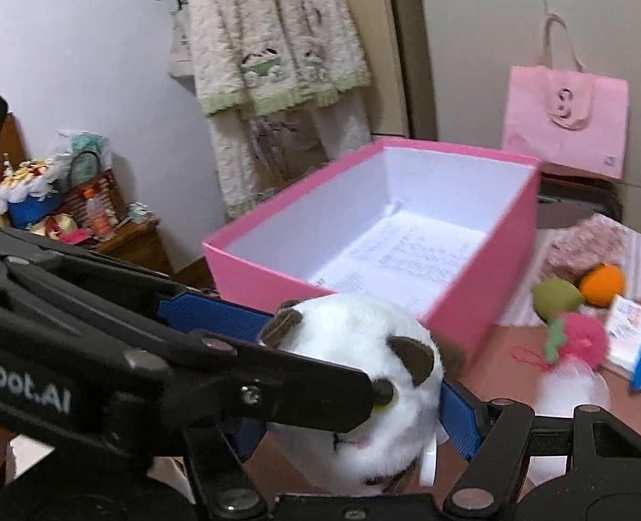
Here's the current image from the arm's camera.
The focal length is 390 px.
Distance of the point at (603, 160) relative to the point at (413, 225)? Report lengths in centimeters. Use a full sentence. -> Measured in 3D, the distance from the point at (413, 225) to the point at (603, 160) is 61.0 cm.
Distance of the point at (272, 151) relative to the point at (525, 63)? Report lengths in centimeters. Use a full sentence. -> Measured in 3D, the distance from the point at (525, 63) to the point at (272, 151) is 112.8 cm.
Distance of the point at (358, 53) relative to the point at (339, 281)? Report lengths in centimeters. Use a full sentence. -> Measured in 3D, the distance from the point at (339, 281) to the point at (358, 53) is 100.0 cm.
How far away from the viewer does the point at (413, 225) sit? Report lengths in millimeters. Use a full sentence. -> The camera is separated from the point at (413, 225) by 500 mm.
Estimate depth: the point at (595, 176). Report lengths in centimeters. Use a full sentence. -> The depth of the point at (595, 176) is 77.1 cm.
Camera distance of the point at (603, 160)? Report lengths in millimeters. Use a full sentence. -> The camera is separated from the point at (603, 160) by 734 mm.
